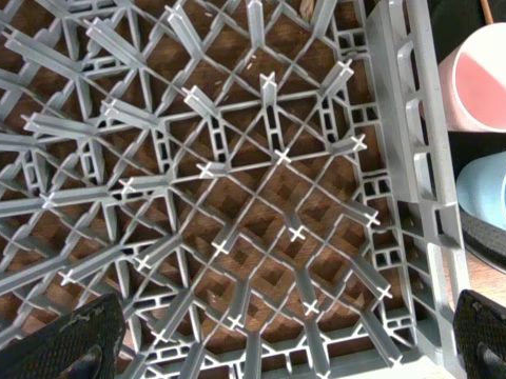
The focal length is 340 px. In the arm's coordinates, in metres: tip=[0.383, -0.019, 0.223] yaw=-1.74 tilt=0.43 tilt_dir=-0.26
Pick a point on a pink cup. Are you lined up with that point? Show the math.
Pink cup: pixel (498, 70)
Going straight down, the gripper lands at: (279, 219)
Error right in the image ≈ 0.164 m
Error up in the image ≈ 0.123 m
Image right, in the arm's axes = (cos(yaw), sin(yaw)) = (cos(-1.74), sin(-1.74)) = (-0.168, -0.986)
Image up, in the arm's axes = (-sin(yaw), cos(yaw)) = (0.986, -0.168)
Move = error right × image right + error up × image up = 0.164 × (-0.168, -0.986) + 0.123 × (0.986, -0.168) = (0.094, -0.182) m
New position = tip + move = (0.383, -0.019) + (0.094, -0.182) = (0.477, -0.201) m
Length of the move = √(0.094² + (-0.182)²) = 0.205 m
Lined up (within 0.02 m)? 0.205 ≥ 0.02, so no
